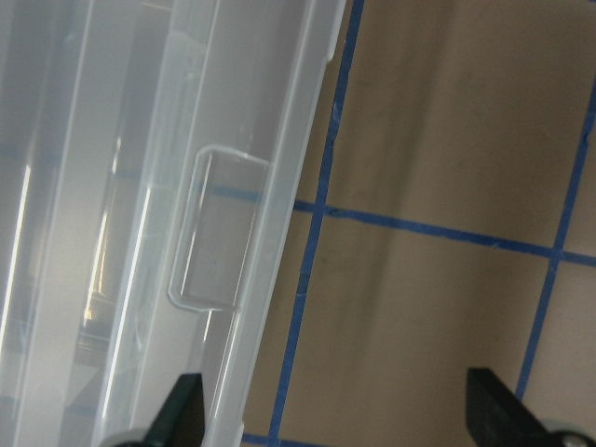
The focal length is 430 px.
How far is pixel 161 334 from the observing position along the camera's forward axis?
0.42 m

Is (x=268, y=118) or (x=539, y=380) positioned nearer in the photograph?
(x=268, y=118)

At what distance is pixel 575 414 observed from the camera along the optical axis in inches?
17.43

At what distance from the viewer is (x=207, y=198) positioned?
40.4cm

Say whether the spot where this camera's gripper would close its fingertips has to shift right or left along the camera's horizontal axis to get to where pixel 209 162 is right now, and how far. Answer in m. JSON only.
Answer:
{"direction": "left", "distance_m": 0.095}

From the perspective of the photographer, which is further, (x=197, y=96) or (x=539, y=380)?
(x=539, y=380)

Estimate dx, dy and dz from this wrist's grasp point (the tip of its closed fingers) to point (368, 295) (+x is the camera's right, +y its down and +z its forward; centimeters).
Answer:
(5.5, 1.2, 26.0)

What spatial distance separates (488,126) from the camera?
405 mm

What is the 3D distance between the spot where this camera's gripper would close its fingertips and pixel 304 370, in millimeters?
281

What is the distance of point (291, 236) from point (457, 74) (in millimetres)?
214

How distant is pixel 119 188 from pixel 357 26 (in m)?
0.26

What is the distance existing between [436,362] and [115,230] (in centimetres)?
33.6

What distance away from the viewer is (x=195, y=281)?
16.27 inches

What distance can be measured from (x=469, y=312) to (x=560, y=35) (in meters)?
0.27

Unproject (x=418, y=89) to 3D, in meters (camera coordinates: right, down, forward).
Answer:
(0.109, -0.123, 0.398)

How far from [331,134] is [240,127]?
8.4 centimetres

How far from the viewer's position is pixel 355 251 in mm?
415

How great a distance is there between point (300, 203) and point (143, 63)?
7.39 inches

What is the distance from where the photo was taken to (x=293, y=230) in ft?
1.35

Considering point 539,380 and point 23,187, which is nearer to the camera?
point 23,187

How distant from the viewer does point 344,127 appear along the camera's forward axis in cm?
40.0

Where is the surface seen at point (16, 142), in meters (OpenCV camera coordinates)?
(-0.257, -0.074, 0.391)

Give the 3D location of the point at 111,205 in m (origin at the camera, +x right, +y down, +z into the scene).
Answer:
(-0.175, -0.017, 0.401)

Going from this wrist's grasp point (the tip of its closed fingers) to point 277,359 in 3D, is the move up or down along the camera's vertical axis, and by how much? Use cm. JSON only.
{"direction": "down", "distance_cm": 7.6}

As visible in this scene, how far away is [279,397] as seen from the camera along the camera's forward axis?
0.43 metres
